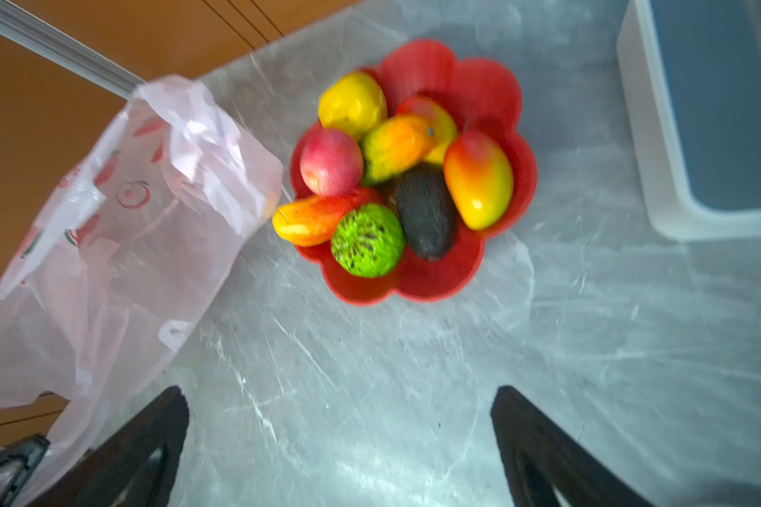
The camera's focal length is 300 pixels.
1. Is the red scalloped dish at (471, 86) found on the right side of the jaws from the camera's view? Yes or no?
Yes
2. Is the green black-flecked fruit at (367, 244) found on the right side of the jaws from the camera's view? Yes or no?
Yes
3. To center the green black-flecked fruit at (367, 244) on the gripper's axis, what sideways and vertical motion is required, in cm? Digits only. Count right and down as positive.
2.4, 4.4
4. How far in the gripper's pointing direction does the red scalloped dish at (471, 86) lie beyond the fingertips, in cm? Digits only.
25.1
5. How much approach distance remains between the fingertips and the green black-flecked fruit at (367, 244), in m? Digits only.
0.173
